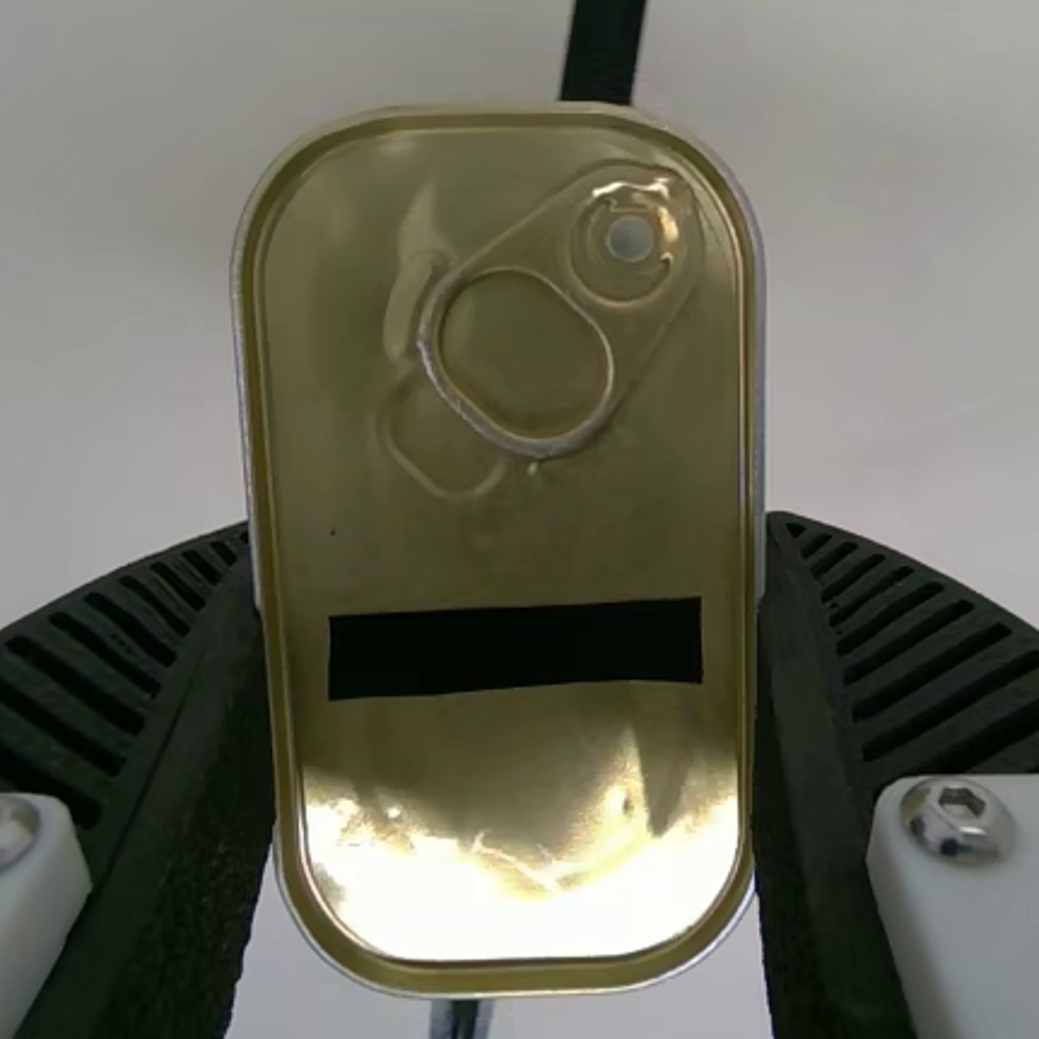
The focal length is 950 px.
> If a camera held a short fixed distance away must tile images to capture a whole object, which of the SPAM tin at pixel <514, 526> or the black strip would need more tiles?
the SPAM tin
> If a slot were just wide enough for the black strip to pass through, could the SPAM tin at pixel <514, 526> pass through it too?
no
